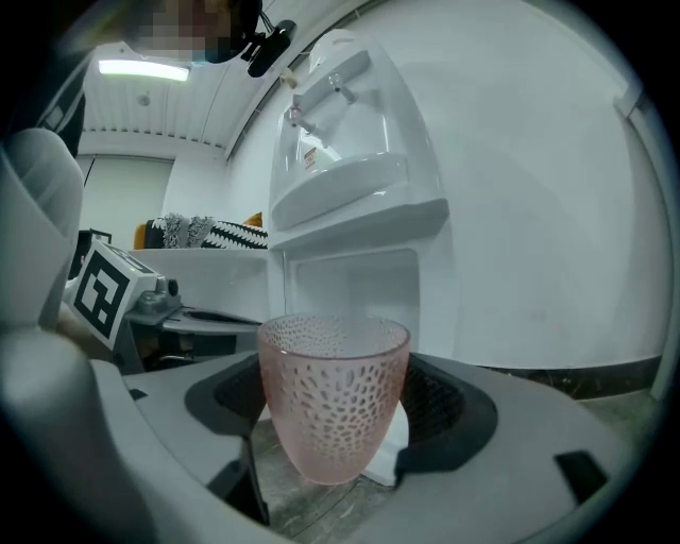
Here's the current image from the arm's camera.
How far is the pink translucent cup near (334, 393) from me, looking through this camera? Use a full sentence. Looking through the camera, the pink translucent cup near (334, 393) is about 62 mm away.
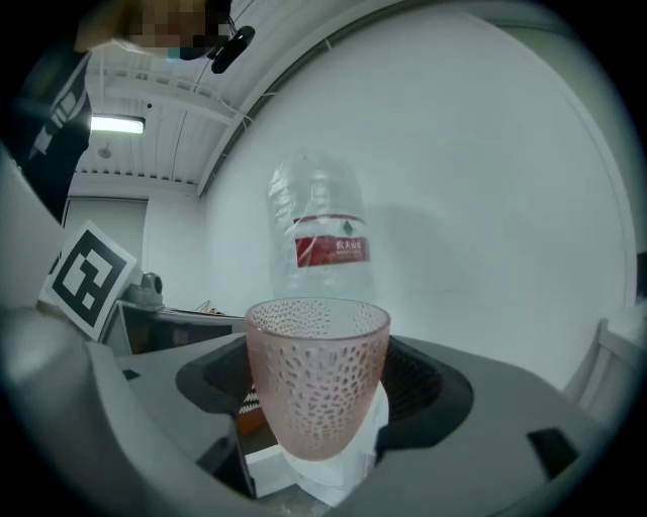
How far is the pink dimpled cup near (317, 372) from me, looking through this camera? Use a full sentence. Looking through the camera, the pink dimpled cup near (317, 372) is about 51 mm away.
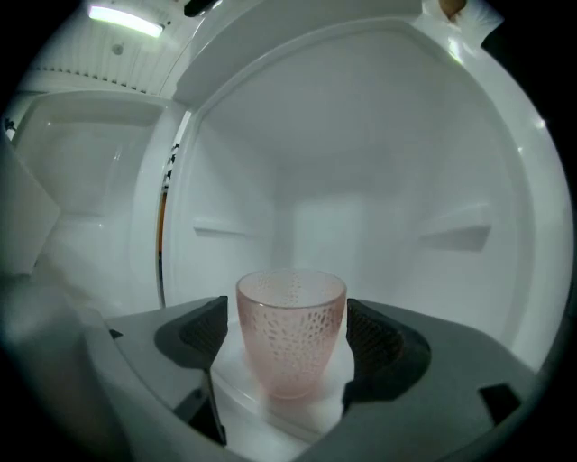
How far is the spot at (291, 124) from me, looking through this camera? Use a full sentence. Looking through the camera, the spot at (291, 124) is about 159 mm away.
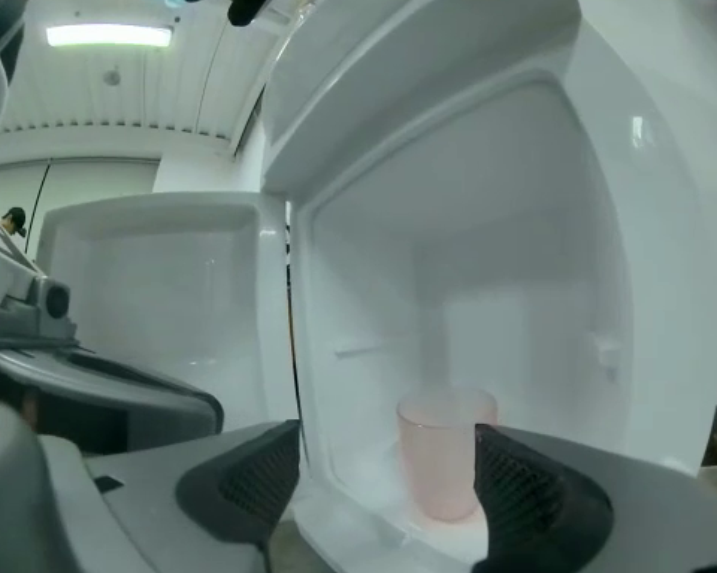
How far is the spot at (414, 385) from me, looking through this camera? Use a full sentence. Looking through the camera, the spot at (414, 385) is about 289 mm away.
